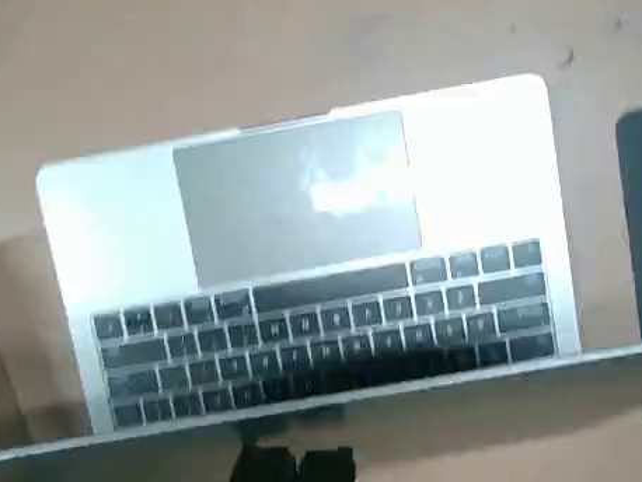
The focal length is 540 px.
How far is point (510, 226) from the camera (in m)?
0.322
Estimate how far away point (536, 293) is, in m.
0.325
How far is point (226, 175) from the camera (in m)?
0.322
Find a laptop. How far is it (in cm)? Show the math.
Pixel: (337, 254)
Opposite edges: (65, 304), (563, 216)
Size in pixels = √((563 - 65)² + (304 - 216)²) = 506 px
True size ≈ 30.6 cm
Depth = focal length × true size / size in pixels = 540 × 30.6 / 506 = 32.7 cm
